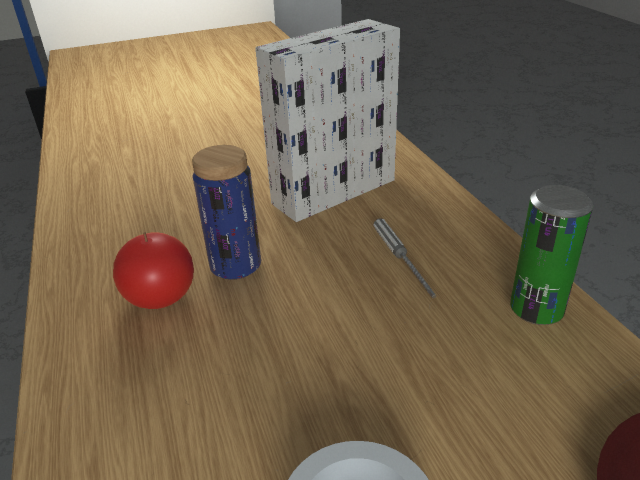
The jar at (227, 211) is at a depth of 60.0 cm.
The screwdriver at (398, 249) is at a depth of 66.9 cm.
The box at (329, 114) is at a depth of 70.2 cm.
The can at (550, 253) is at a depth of 52.6 cm.
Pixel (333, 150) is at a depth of 73.2 cm.
